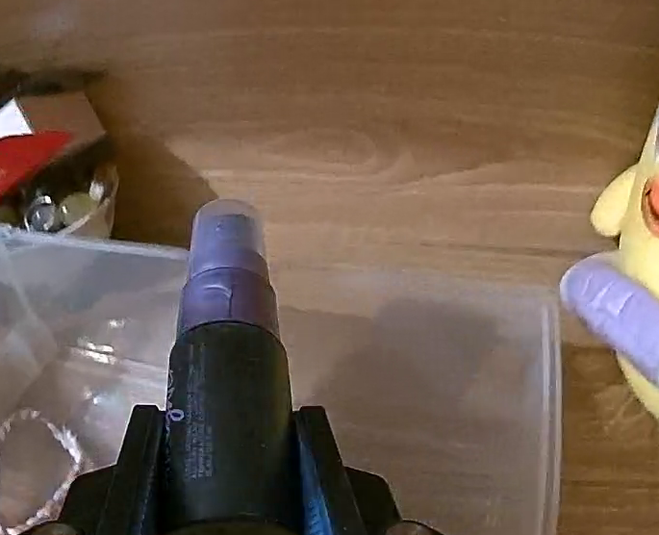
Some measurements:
farther of the point at (170,400) and the point at (534,189):
the point at (534,189)
the point at (183,444) distance from lens:
10.1 centimetres
the point at (390,334) camera depth:
23.4 centimetres
camera range to the point at (57,274):
26.1 centimetres
